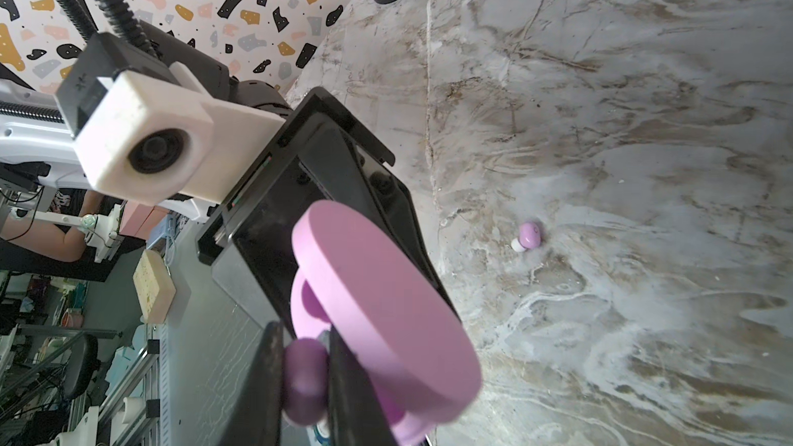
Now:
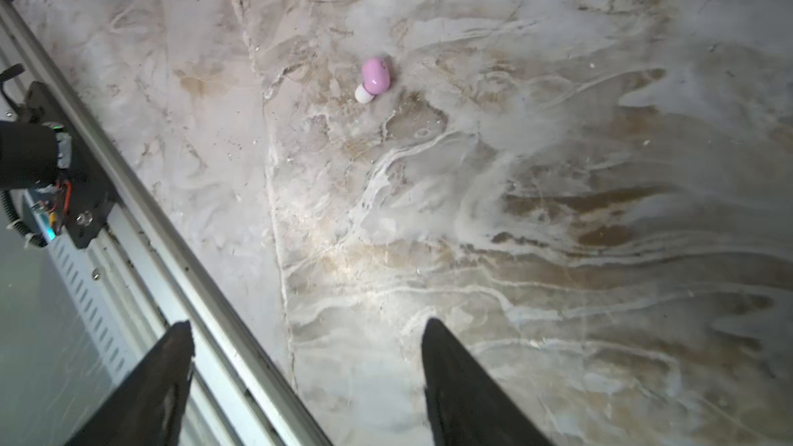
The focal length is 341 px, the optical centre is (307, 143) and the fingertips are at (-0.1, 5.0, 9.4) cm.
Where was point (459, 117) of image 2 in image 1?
[596, 284]
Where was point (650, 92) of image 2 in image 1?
[771, 314]
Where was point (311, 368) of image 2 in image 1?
[450, 436]
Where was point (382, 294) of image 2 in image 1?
[516, 400]
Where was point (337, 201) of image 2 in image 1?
[488, 316]
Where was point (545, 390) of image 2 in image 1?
out of view
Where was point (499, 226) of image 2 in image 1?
[623, 379]
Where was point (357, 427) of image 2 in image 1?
out of view
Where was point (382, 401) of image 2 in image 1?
out of view
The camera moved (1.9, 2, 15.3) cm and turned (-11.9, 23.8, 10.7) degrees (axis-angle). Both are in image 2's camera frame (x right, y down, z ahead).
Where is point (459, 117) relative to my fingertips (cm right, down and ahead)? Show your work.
Same point in image 1: (596, 284)
Lens distortion: small
Corrected for the turn = (596, 284) rotated by (11.9, -23.8, -10.7) degrees = (411, 156)
Parallax in x = 411 - 459 = -48 px
Pixels from centre = 411 - 307 = 104 px
Depth = (focal length * move right - pixels from centre * move ahead) / parallax = (341 * 1.9 - 104 * 15.3) / (-48) = (647.9 - 1591.2) / (-48) = -943.3 / (-48) = 19.7 cm
Right of the camera = (x - centre x) * depth / focal length = (459 - 307) * 19.7 / 341 = 8.8 cm
Down from the camera = (y - centre y) * depth / focal length = (117 - 143) * 19.7 / 341 = -1.5 cm
Offset = (right, down, depth) - fingertips = (8.8, -1.5, 19.7) - (-0.1, 5.0, 9.4) = (8.9, -6.5, 10.3) cm
Between the fingers? no
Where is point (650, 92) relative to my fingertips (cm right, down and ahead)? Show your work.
Same point in image 1: (771, 314)
Lens distortion: small
Corrected for the turn = (771, 314) rotated by (11.9, -23.8, -10.7) degrees = (502, 147)
Parallax in x = 502 - 650 = -148 px
Pixels from centre = 502 - 307 = 195 px
Depth = (focal length * move right - pixels from centre * move ahead) / parallax = (341 * 1.9 - 195 * 15.3) / (-148) = (647.9 - 2983.5) / (-148) = -2335.6 / (-148) = 15.8 cm
Right of the camera = (x - centre x) * depth / focal length = (650 - 307) * 15.8 / 341 = 15.9 cm
Down from the camera = (y - centre y) * depth / focal length = (92 - 143) * 15.8 / 341 = -2.4 cm
Offset = (right, down, depth) - fingertips = (15.9, -2.4, 15.8) - (-0.1, 5.0, 9.4) = (16.0, -7.4, 6.4) cm
Between the fingers? no
